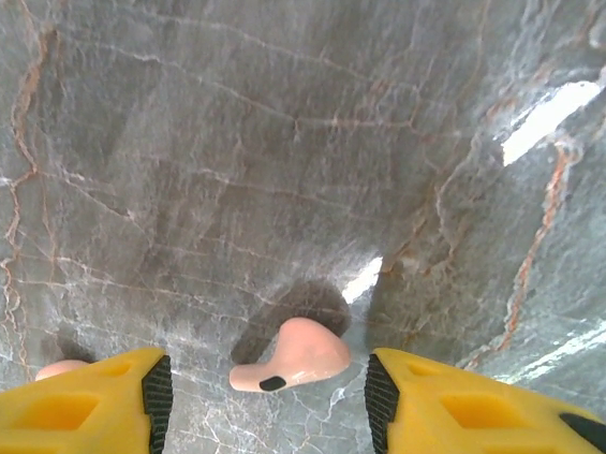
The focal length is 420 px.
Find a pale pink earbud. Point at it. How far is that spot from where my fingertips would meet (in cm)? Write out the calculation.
Where the fingertips would meet: at (268, 366), depth ≈ 9.3 cm
Pale pink earbud: at (309, 354), depth ≈ 9.0 cm
Ahead = object depth - fingertip depth = 9.0 - 9.3 = -0.3 cm
Right of the fingertips ≈ 0.9 cm
Down from the fingertips ≈ -0.4 cm
Total distance = √(ahead² + right² + down²) = √((-0.3)² + 0.9² + (-0.4)²) = 1.0 cm
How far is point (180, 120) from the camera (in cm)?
7.9
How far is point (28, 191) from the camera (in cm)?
9.4
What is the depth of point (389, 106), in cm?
7.1
